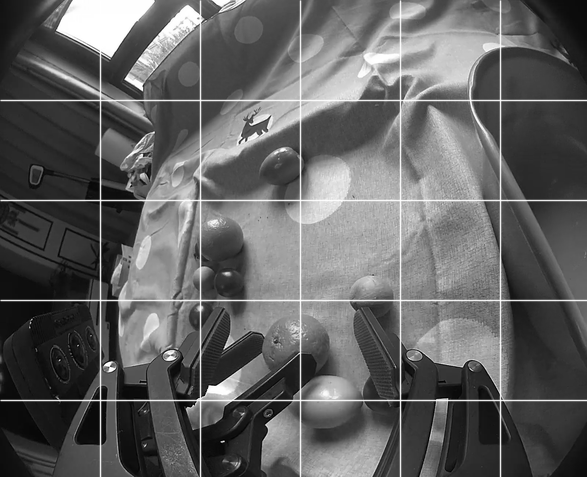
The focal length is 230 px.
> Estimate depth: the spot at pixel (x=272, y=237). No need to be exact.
21 cm
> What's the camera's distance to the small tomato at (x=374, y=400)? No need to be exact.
9 cm
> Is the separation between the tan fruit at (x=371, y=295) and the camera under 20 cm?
Yes
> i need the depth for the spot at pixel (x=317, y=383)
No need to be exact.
11 cm
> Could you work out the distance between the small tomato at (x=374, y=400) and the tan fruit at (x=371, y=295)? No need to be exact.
6 cm
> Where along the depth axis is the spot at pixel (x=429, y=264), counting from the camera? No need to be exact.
11 cm
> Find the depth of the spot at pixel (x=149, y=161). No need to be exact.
57 cm
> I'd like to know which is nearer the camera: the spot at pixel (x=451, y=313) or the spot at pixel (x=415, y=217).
The spot at pixel (x=451, y=313)
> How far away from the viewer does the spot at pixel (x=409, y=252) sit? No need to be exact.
13 cm
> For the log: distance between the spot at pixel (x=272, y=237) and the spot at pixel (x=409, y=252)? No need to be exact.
12 cm
